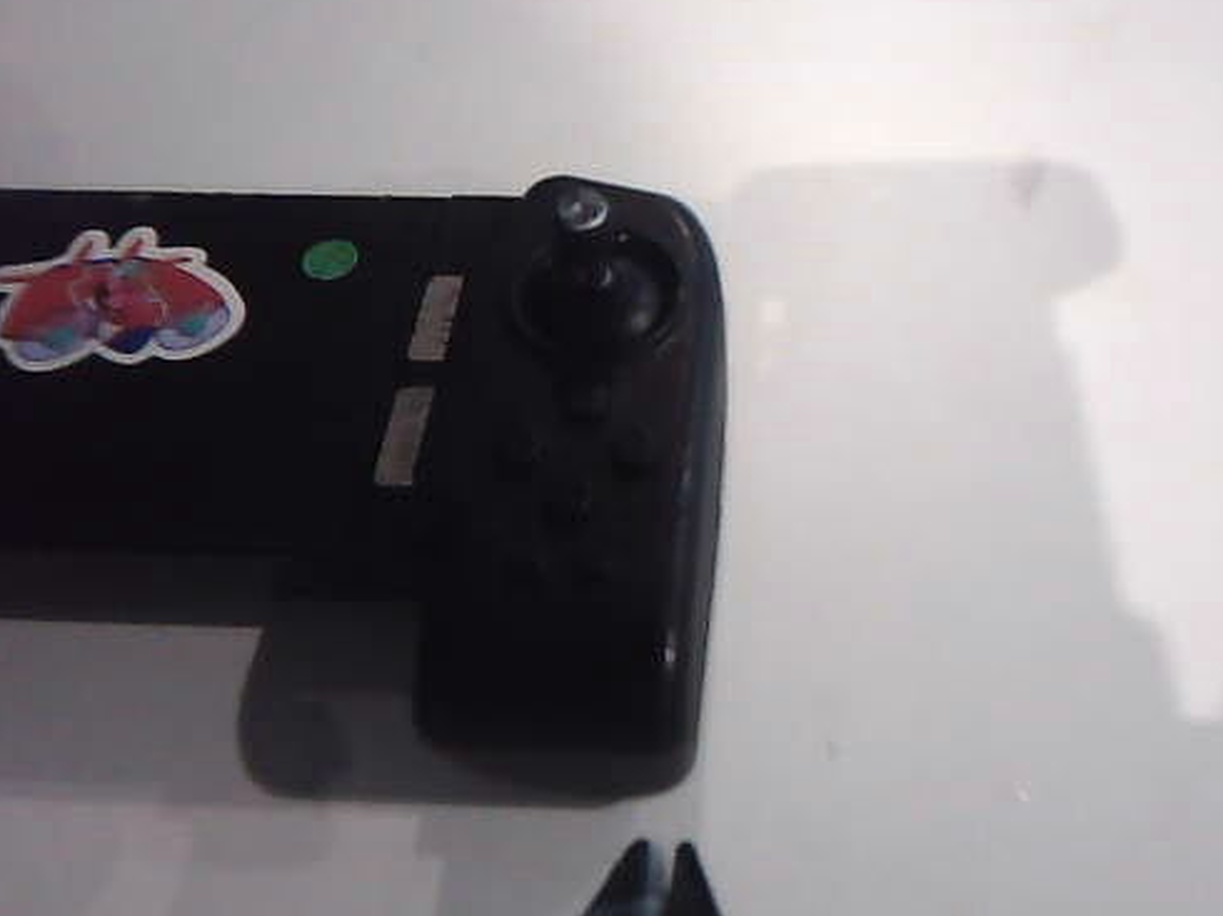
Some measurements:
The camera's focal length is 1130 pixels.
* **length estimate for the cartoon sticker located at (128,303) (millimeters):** 42
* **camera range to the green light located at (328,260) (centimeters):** 21.3
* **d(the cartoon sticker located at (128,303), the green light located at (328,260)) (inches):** 1.4
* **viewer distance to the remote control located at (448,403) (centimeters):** 18.5
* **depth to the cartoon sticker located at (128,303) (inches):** 8.2
